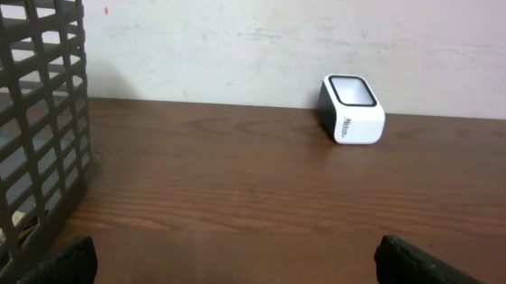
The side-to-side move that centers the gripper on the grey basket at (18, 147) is 14.9 centimetres to the left.
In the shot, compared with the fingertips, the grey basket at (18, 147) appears higher.
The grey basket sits 20.1 centimetres from the camera.
